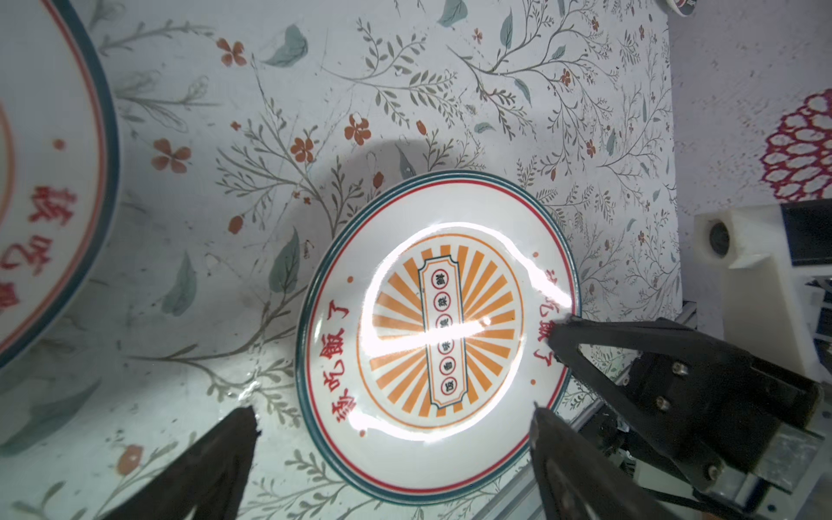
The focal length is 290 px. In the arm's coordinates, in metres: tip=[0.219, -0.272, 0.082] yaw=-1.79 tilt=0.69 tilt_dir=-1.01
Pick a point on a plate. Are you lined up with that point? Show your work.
Plate: pixel (443, 287)
Spot straight below the gripper: (329, 368)
Error right in the picture ≈ 0.066 m
Error up in the picture ≈ 0.034 m
Picture right, in the arm's axes = (cos(yaw), sin(yaw)) = (cos(-1.79), sin(-1.79)) = (-0.217, -0.976)
Picture up, in the arm's axes = (-sin(yaw), cos(yaw)) = (0.976, -0.217)
Move = error right × picture right + error up × picture up = 0.066 × (-0.217, -0.976) + 0.034 × (0.976, -0.217) = (0.019, -0.072) m
Target = tip + move = (0.219, -0.272) + (0.019, -0.072) = (0.238, -0.344) m
Length of the move = √(0.019² + (-0.072)²) = 0.074 m
Lined up (within 0.02 m)? 0.074 ≥ 0.02, so no
